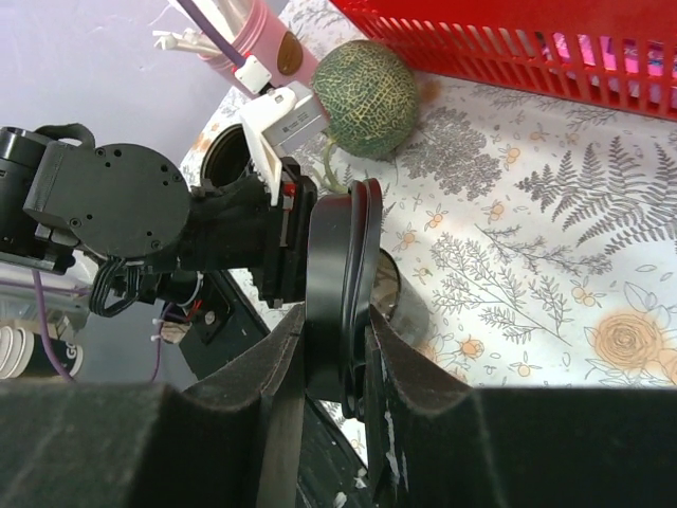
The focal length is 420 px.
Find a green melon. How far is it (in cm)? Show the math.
Position in the image: (365, 89)
Endpoints: (357, 40), (376, 158)
Span in the image = sqrt((376 - 357)^2 + (158 - 40)^2) = 120 px
Actual span ≈ 11.8 cm
Depth = focal length * actual span / span in the image = 420 * 11.8 / 120 = 41.3 cm
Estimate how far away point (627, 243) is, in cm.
32.5
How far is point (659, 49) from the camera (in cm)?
26.7
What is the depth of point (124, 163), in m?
0.20
